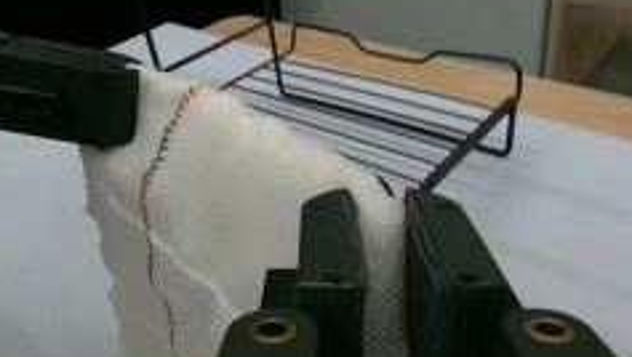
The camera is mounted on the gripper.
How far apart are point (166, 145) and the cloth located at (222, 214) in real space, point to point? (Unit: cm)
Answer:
3.6 centimetres.
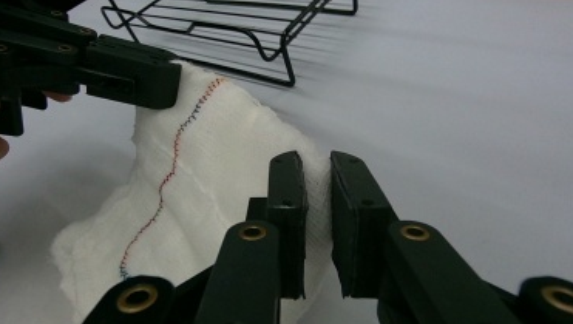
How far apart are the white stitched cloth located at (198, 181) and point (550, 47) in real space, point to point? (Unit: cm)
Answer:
24.2 centimetres.
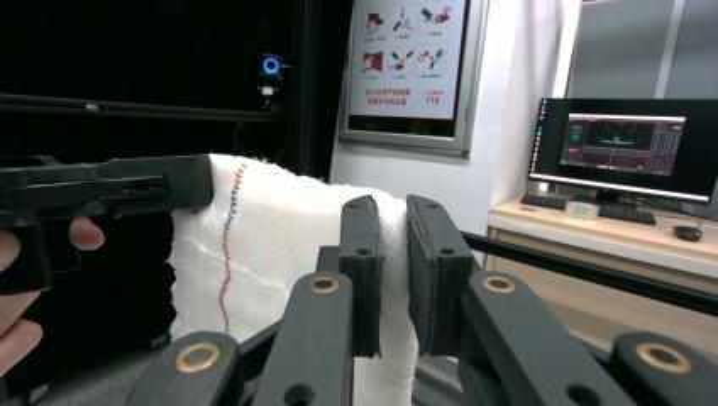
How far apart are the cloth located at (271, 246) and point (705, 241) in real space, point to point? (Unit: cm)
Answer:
140.9 centimetres.
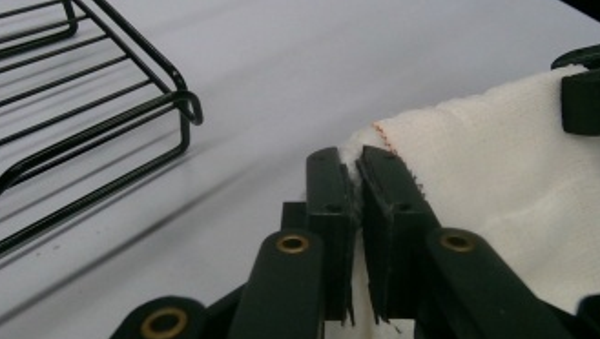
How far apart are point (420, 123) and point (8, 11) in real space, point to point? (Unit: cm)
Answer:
25.1 centimetres.
